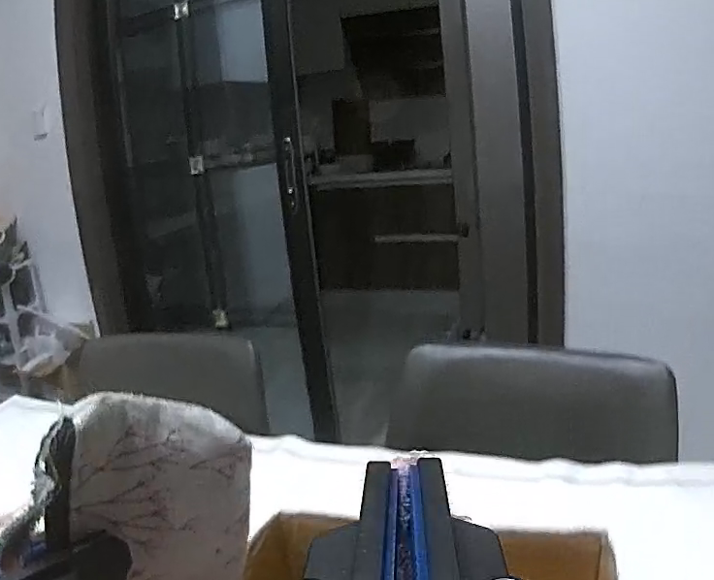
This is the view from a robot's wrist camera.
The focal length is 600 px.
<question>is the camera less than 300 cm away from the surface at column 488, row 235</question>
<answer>Yes</answer>
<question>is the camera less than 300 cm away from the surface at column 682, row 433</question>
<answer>Yes</answer>
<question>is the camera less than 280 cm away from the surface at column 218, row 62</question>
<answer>Yes</answer>
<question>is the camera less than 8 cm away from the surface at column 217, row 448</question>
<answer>No</answer>
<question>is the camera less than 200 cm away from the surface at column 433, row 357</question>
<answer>Yes</answer>
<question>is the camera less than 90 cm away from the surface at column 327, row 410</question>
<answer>No</answer>
